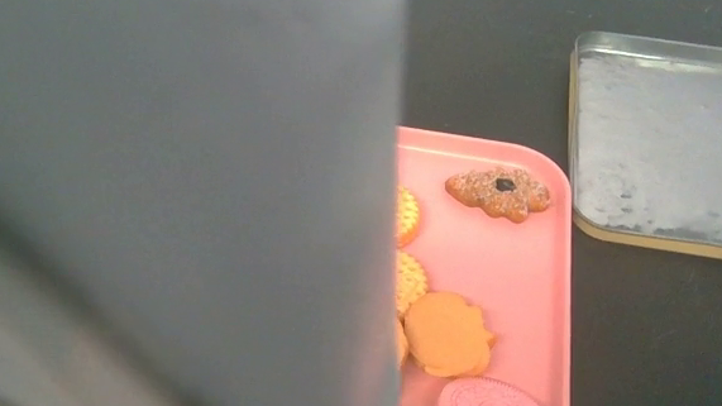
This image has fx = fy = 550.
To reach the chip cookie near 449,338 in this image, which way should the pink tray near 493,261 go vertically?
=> down
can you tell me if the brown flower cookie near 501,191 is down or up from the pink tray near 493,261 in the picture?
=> up
